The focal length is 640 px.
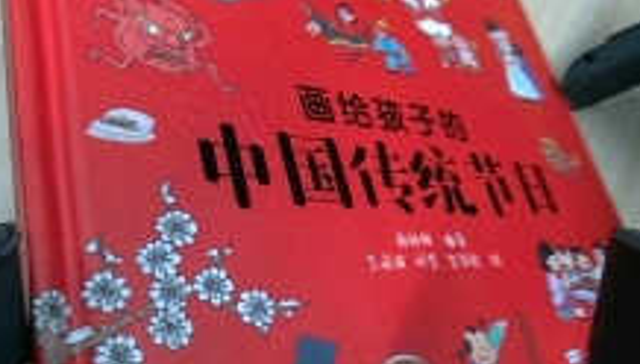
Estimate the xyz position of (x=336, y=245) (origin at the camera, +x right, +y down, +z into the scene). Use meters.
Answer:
(0.003, 0.012, 0.120)

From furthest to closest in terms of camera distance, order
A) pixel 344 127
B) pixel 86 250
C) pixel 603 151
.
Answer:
1. pixel 603 151
2. pixel 344 127
3. pixel 86 250

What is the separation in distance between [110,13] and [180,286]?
53mm

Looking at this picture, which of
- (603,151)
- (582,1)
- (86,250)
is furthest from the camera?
(582,1)

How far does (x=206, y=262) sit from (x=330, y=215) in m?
0.033

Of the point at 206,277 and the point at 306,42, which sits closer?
the point at 206,277

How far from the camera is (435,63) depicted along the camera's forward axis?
0.185 meters

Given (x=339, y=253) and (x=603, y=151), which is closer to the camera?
(x=339, y=253)

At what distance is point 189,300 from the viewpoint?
93mm

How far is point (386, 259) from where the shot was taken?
0.420ft

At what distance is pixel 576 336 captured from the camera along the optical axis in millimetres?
160

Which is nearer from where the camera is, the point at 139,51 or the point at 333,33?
the point at 139,51

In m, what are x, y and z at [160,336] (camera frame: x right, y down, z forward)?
(-0.023, 0.022, 0.088)

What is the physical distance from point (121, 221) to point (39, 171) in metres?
0.014

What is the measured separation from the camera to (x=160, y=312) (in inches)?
3.52

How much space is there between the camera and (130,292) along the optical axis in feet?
0.289

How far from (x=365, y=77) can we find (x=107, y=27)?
7.2 cm

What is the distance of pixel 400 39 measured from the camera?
180 mm

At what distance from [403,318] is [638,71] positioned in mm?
141

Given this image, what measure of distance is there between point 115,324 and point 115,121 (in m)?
0.033

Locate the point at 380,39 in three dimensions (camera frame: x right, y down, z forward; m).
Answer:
(0.015, -0.038, 0.175)

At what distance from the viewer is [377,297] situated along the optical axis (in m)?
0.120

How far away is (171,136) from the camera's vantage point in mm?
106
